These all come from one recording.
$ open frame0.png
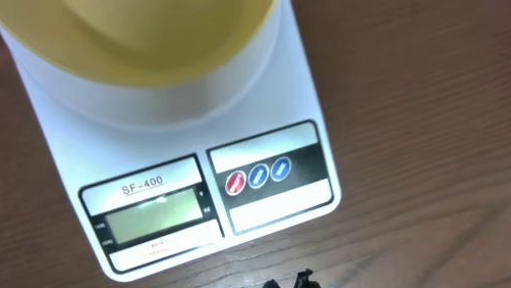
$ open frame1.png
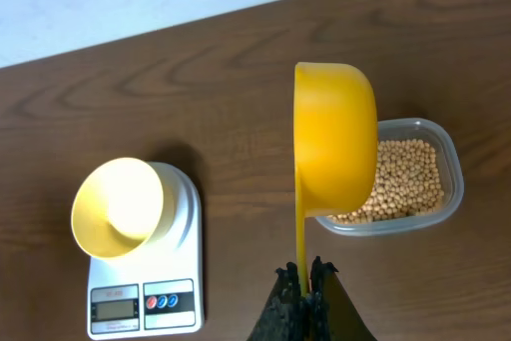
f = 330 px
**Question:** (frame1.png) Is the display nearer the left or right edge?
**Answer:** left

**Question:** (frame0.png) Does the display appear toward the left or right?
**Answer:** left

